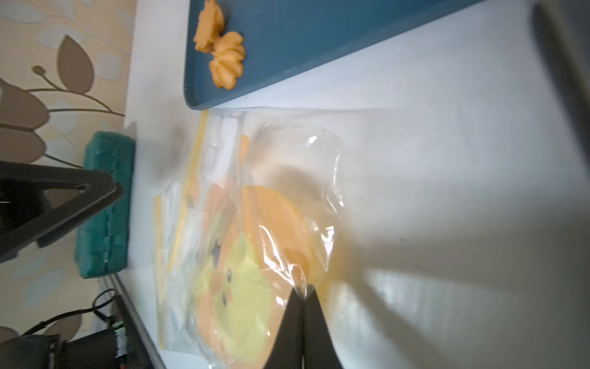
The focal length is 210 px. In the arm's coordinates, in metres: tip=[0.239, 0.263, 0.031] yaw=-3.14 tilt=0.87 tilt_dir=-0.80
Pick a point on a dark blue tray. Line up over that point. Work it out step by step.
Dark blue tray: at (298, 33)
Where the gripper would land: (328, 284)
Gap right in the image ≈ -0.015 m
Gap up in the image ≈ 0.142 m
Image right, in the arm's axes = (cos(yaw), sin(yaw)) = (cos(-3.14), sin(-3.14)) = (-1.000, -0.002)
Image up, in the arm's axes = (-sin(yaw), cos(yaw)) = (0.002, -1.000)
Move = gap right · image right + gap up · image up = -0.015 · (-1.000, -0.002) + 0.142 · (0.002, -1.000) = (0.015, -0.142) m
Goal = tip + move = (0.239, 0.263) + (0.015, -0.142) = (0.254, 0.121) m
Length of the move = √(0.015² + (-0.142)²) = 0.143 m
Lined up to begin with (within 0.02 m)? 0.143 ≥ 0.02, so no
